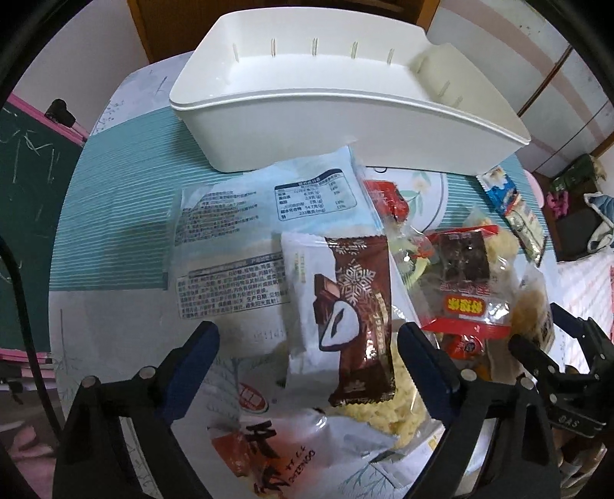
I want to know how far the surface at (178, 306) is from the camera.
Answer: Around 11.9 cm.
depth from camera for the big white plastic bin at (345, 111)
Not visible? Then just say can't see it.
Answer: Around 13.1 cm.
